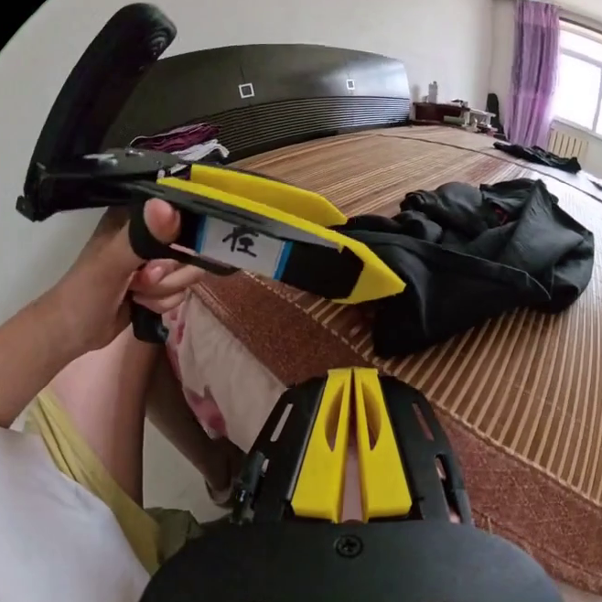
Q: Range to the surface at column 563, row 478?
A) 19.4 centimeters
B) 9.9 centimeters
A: B
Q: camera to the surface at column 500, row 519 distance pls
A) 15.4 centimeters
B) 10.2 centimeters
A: B
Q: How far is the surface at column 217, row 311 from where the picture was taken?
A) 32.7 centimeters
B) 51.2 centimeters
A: A
